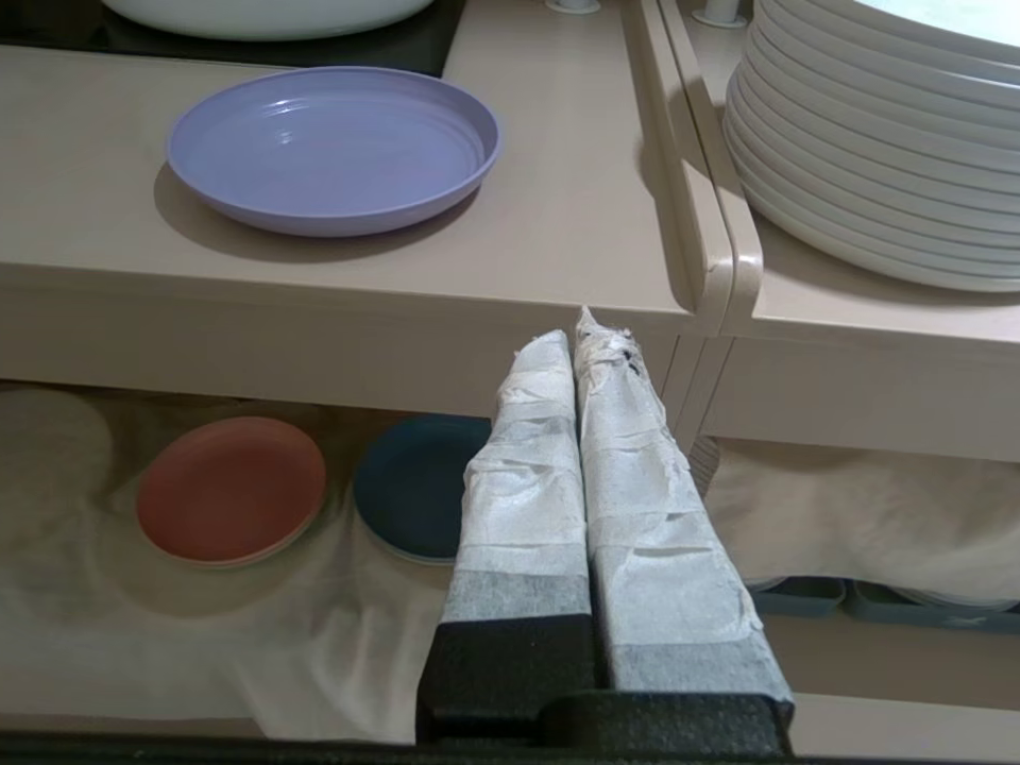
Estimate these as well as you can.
narrower than 27 cm, the salmon-pink plate at 232,490? Return a boolean. true
closer to camera: the wrinkled white cloth at 333,648 or the counter at 427,291? the counter
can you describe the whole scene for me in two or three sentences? a gripper with its fingers wrapped in whitish tape points toward a beige shelf unit. a lavender plate sits on the top surface, with a tall stack of white plates off to the right. on the cloth-covered shelf below there's a reddish plate and a dark teal one.
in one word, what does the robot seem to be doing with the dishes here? sorting
the depth at the dark blue plate at 417,483, in centimetres? approx. 75.0 cm
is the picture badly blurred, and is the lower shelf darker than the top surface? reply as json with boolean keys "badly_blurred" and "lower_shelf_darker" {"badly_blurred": false, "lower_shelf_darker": true}
How much distance separates the camera from the salmon-pink plate at 232,490, in centimetres? approx. 74.9 cm
